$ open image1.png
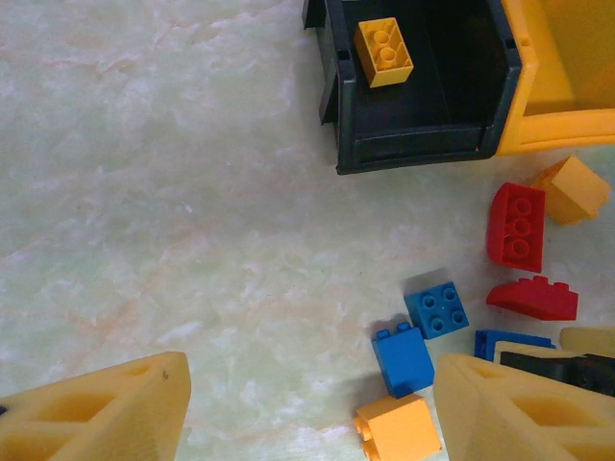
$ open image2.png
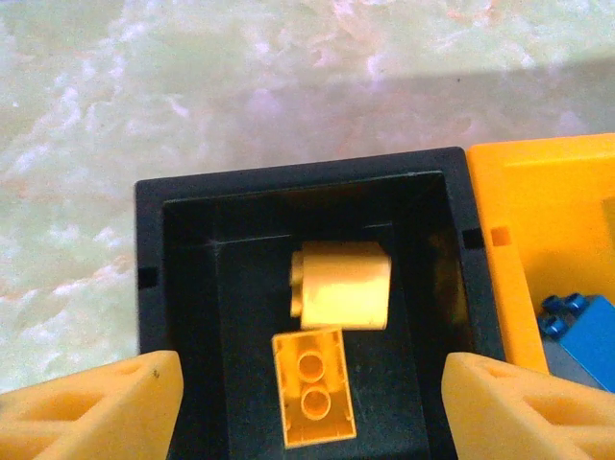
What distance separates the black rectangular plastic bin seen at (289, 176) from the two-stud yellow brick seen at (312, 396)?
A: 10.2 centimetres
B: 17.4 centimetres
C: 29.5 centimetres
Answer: A
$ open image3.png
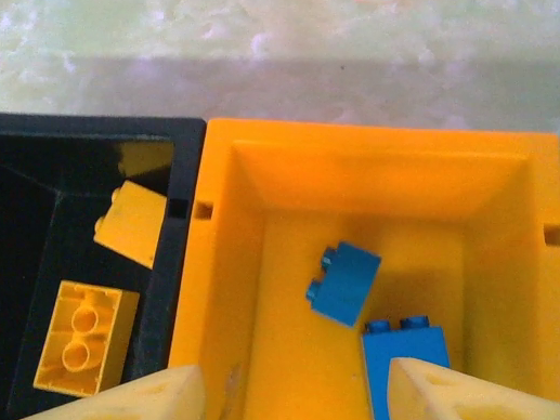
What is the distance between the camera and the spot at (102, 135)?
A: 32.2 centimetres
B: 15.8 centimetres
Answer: B
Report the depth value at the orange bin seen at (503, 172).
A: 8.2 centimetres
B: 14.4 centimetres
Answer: B
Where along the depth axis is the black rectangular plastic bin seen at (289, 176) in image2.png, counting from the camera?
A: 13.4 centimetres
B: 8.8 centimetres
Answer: A
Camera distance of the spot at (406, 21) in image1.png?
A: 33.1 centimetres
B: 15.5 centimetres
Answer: A
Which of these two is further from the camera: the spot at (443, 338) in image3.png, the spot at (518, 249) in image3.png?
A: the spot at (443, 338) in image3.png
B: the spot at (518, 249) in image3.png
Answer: A
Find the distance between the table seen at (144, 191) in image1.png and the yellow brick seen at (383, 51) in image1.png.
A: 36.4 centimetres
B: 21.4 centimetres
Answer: B
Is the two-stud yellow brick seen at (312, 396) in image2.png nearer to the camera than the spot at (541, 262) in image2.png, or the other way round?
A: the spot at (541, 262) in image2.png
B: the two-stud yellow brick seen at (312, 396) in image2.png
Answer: B
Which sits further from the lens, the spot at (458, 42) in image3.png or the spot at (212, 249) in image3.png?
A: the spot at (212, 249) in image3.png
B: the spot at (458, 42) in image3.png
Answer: B
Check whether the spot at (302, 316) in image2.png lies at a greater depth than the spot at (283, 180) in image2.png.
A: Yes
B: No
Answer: A
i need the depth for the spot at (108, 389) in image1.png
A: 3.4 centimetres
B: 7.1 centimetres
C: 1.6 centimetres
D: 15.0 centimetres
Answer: B
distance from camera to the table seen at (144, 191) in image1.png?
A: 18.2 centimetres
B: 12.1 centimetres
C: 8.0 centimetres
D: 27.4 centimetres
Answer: D
